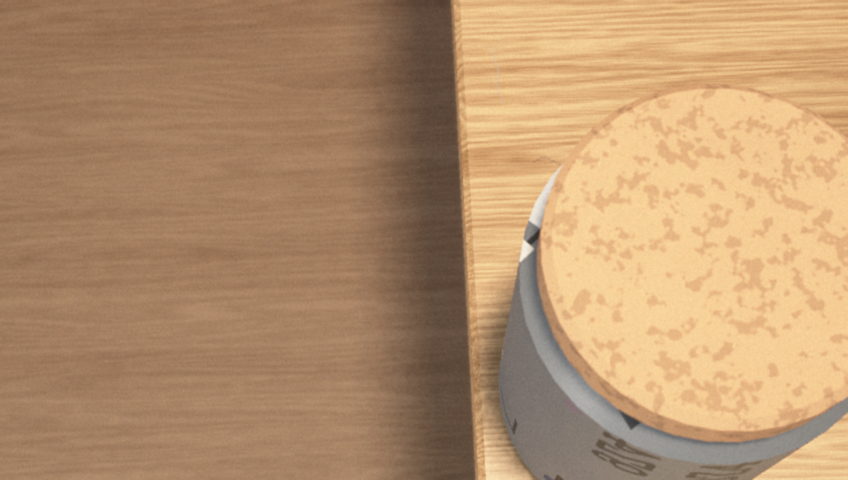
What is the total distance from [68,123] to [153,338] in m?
0.22

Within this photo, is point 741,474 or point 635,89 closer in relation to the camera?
point 741,474

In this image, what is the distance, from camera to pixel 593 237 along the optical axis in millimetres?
236

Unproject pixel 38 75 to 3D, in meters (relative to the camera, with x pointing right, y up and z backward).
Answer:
(-0.347, 0.148, -1.116)

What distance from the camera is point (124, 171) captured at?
1084 millimetres

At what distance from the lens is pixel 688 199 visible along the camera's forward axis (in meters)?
0.24

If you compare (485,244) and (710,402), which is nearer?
(710,402)

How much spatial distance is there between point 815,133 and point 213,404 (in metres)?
0.82

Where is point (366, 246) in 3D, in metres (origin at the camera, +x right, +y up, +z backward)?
(-0.049, -0.006, -1.058)

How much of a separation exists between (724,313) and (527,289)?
41 millimetres

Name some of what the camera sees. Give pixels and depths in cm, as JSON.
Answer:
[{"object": "jar", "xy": [683, 293], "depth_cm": 23.2}]

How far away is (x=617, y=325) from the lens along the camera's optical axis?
9.06 inches

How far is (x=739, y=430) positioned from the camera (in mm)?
225

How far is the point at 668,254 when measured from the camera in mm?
235

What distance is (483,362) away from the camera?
1.164 feet

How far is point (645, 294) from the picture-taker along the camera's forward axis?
0.23 metres

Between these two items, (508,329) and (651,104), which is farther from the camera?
(508,329)

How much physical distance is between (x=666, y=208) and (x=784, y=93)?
0.535ft
